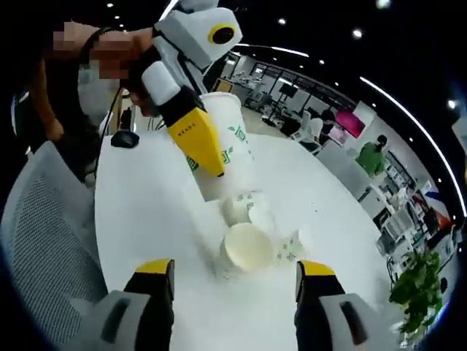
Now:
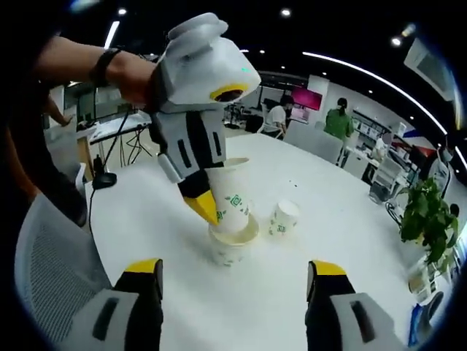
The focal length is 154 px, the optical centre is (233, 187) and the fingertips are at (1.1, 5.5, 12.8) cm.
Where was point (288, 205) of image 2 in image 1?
[305, 234]
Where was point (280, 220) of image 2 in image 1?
[293, 248]
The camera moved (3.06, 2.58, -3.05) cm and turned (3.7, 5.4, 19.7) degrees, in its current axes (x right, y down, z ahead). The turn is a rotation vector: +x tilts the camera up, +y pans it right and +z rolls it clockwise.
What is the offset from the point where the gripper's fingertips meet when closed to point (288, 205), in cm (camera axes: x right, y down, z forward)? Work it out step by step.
Same point in image 1: (305, 234)
Lens distortion: too large to triangulate
Estimated depth ≈ 30.0 cm
Right of the camera ≈ 11.1 cm
Down from the camera ≈ 3.6 cm
Offset = (right, down, depth) - fingertips = (11.1, 3.6, 30.0) - (1.1, 5.5, 12.8) = (10.0, -1.9, 17.2) cm
Is that point where the fingertips would close? no
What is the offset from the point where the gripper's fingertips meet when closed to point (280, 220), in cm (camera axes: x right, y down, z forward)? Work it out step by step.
Same point in image 1: (293, 248)
Lens distortion: too large to triangulate
Estimated depth ≈ 28.7 cm
Right of the camera ≈ 9.1 cm
Down from the camera ≈ 6.4 cm
Offset = (right, down, depth) - fingertips = (9.1, 6.4, 28.7) - (1.1, 5.5, 12.8) = (8.0, 0.9, 15.9) cm
Is that point where the fingertips would close? no
